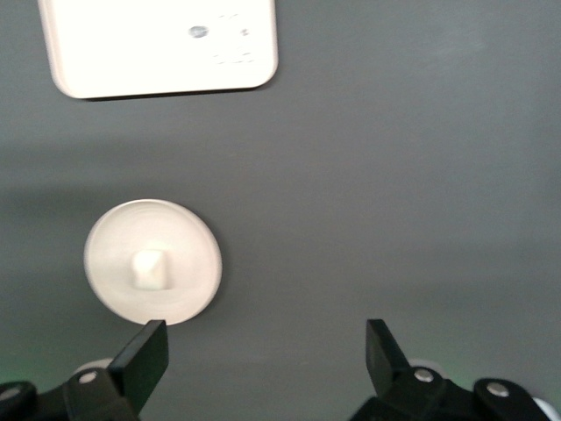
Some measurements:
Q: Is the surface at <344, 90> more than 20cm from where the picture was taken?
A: yes
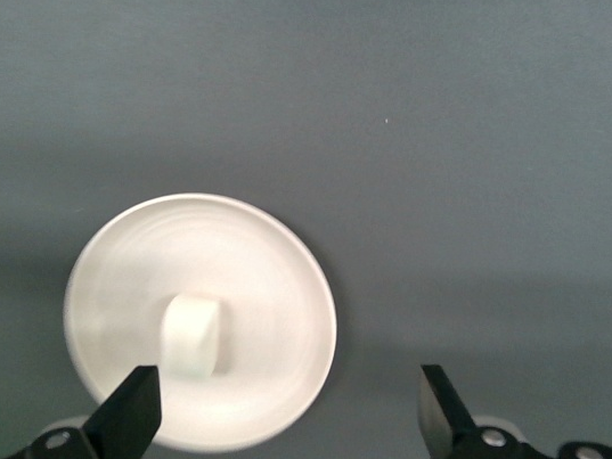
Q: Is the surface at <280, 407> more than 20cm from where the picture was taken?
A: yes
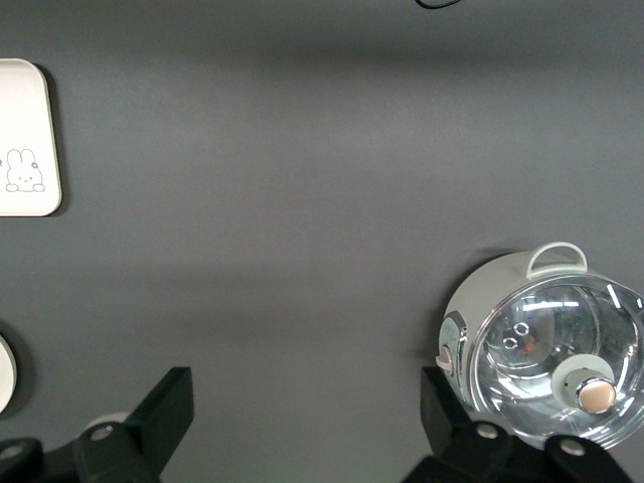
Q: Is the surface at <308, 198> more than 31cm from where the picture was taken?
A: yes
